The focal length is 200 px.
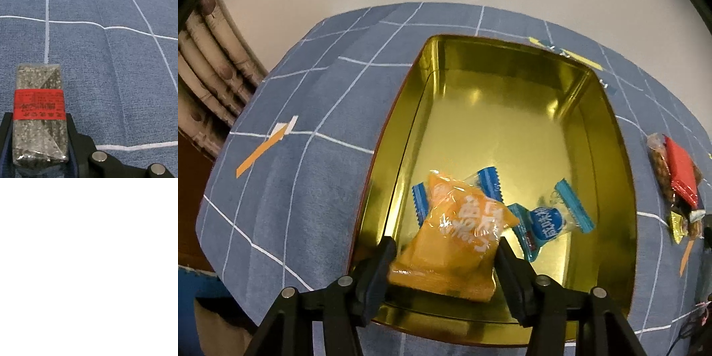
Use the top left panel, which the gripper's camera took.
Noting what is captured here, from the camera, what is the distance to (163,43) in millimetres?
211

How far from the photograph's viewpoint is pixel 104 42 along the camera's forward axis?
0.188 meters

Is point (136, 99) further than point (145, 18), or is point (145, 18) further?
point (145, 18)

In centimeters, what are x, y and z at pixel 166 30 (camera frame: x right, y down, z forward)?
(10.2, -6.9, 23.0)

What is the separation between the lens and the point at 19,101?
0.316 feet

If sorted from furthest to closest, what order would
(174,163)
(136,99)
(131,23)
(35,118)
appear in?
(131,23), (136,99), (174,163), (35,118)

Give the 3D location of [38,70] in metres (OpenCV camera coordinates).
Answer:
(-0.029, -0.011, 0.110)

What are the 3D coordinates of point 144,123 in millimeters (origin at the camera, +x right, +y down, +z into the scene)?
(44, 27, 147)

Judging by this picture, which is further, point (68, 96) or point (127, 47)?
point (127, 47)

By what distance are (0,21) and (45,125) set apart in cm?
13.7

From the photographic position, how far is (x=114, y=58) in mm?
179

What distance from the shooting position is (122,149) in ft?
0.431

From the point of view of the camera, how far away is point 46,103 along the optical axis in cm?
9.9

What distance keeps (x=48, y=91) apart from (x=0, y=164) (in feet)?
0.152

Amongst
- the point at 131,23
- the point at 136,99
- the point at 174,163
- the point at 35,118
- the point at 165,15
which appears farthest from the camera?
the point at 165,15

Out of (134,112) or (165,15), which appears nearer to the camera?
(134,112)

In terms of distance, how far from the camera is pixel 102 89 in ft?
0.511

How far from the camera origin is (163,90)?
17.0 cm

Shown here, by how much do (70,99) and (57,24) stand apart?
0.088 meters

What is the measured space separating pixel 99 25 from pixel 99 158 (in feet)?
0.505

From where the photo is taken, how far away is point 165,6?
0.883ft

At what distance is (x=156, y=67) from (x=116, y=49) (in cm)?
4.4
